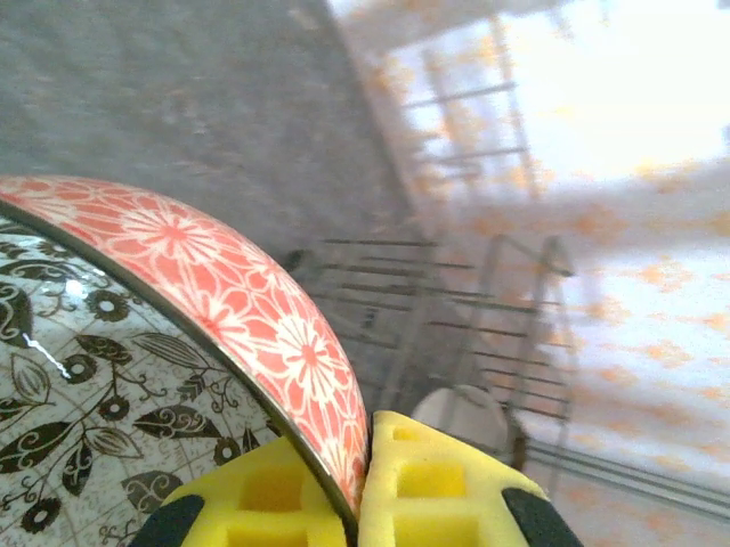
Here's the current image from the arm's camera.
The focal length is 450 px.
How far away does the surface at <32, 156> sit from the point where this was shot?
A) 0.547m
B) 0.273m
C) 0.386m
B
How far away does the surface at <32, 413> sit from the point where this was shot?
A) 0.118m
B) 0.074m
A
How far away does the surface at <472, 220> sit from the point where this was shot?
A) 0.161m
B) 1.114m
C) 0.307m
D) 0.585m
D
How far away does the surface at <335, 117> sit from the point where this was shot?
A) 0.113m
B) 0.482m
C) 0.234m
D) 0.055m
B
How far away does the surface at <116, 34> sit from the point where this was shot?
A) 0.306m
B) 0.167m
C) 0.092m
A
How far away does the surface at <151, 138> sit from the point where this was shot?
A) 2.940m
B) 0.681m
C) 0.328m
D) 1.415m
C
